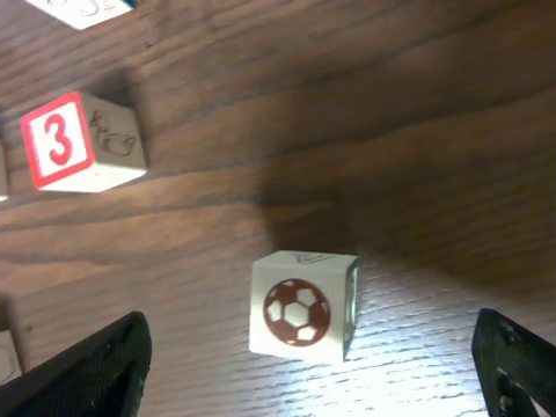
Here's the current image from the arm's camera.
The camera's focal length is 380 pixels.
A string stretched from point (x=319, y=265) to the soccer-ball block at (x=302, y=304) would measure 1.3 centimetres.
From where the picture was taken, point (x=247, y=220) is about 15.4 centimetres away.
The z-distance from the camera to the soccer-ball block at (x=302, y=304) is 11.4 centimetres.
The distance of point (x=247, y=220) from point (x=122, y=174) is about 5.6 centimetres.
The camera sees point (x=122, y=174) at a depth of 16.0 centimetres.
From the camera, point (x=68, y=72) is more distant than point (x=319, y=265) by 6.4 centimetres.
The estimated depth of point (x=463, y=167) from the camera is 12.7 centimetres.
